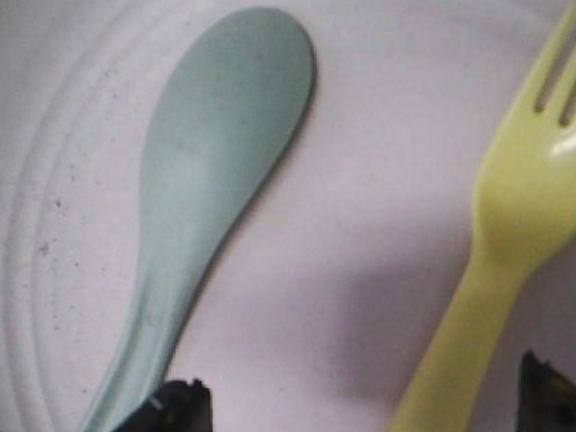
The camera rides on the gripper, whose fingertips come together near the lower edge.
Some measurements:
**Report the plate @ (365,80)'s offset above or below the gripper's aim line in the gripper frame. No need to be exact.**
up: 5 centimeters

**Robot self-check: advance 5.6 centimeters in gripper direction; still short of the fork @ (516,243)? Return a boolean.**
false

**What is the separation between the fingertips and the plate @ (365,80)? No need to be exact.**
9 centimeters

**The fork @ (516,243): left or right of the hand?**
right

